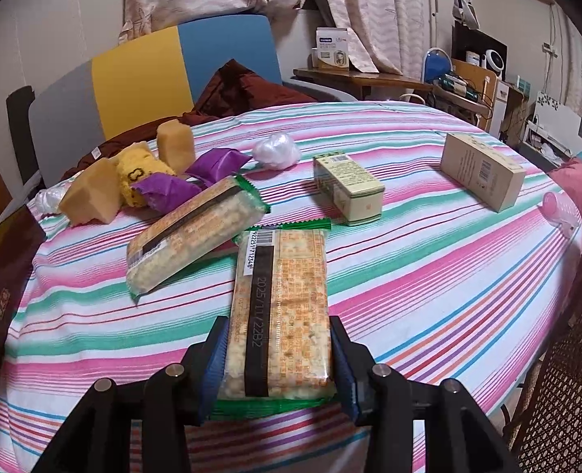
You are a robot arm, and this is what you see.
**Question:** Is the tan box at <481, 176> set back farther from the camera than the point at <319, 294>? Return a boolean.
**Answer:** True

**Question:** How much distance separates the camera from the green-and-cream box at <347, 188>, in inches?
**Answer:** 6.8 in

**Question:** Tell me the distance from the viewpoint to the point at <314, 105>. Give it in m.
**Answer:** 0.473 m

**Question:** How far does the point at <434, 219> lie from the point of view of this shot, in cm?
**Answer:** 18.7 cm

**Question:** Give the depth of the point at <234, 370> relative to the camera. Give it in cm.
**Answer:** 8.9 cm

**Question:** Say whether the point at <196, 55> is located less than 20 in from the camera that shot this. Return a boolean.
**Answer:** False

